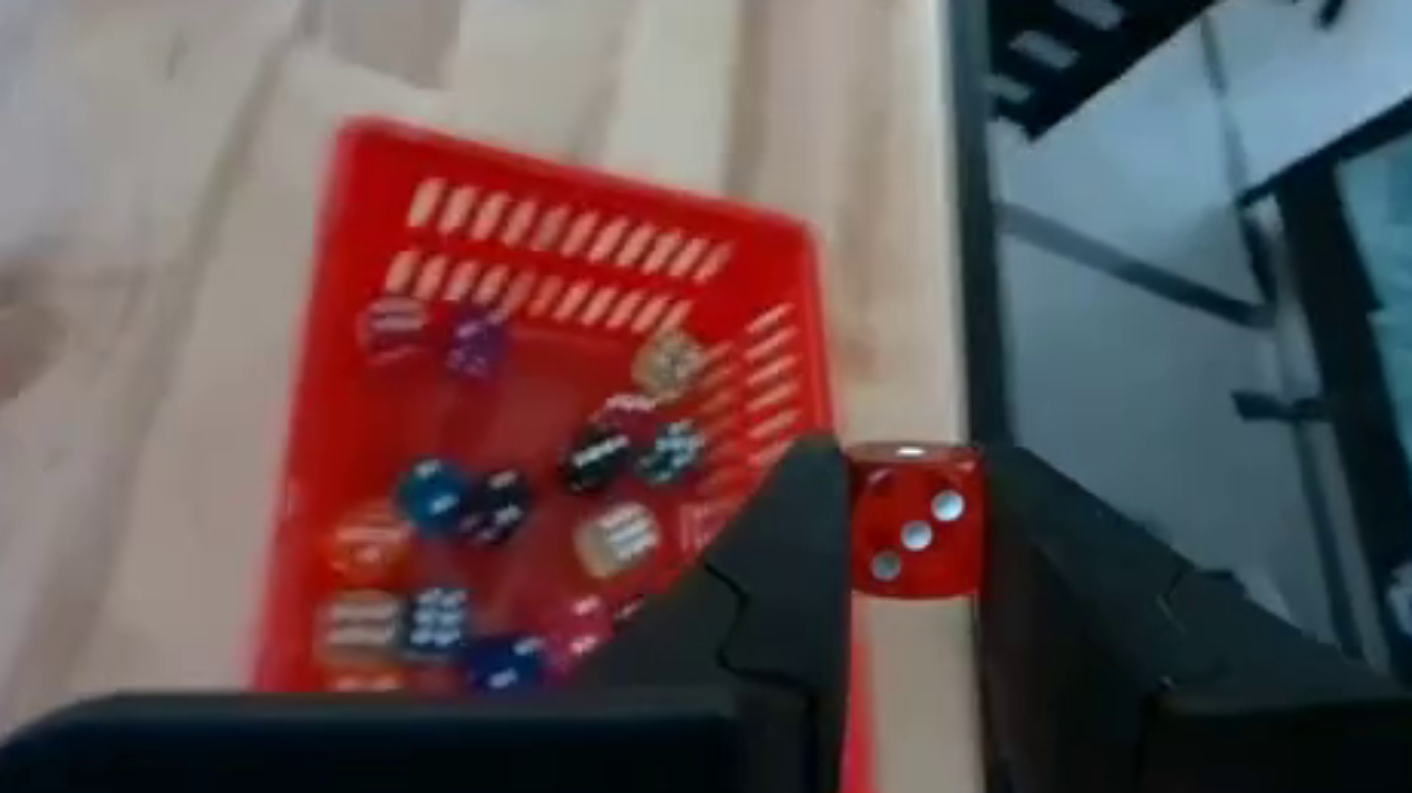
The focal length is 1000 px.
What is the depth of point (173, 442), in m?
0.211
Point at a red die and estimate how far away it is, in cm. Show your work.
Location: (914, 479)
Edge pixels: (914, 445), (914, 598)
Apparent size = 598 - 445 = 153 px
Physical size ~ 1.5 cm
Distance = focal length * physical size / apparent size = 1000 * 1.5 / 153 = 9.8 cm
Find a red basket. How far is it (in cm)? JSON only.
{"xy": [595, 255], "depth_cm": 24.5}
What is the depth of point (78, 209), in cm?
22.0
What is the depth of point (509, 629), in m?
0.223
